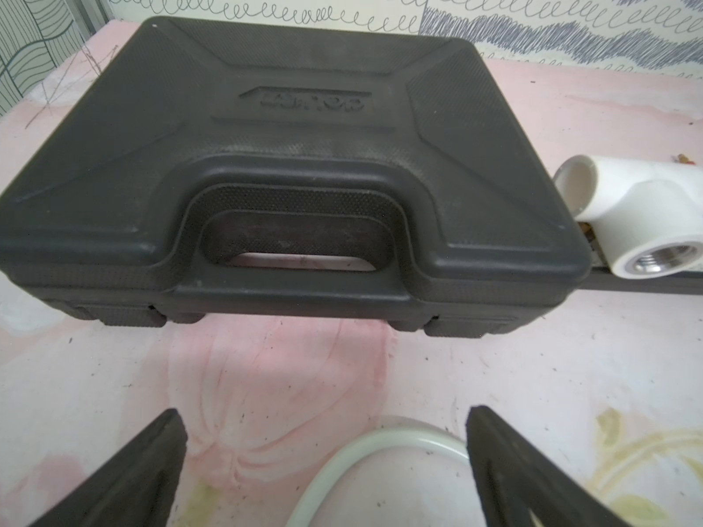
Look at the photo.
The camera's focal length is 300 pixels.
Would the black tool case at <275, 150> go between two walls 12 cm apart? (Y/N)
N
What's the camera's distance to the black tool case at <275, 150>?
Around 127 mm.
